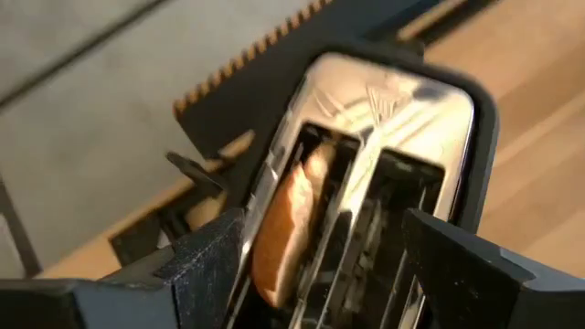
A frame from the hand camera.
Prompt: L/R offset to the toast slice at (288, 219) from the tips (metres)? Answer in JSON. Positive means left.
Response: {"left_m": 0.014}

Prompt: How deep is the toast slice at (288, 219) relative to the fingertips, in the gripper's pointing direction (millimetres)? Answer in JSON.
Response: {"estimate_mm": 34}

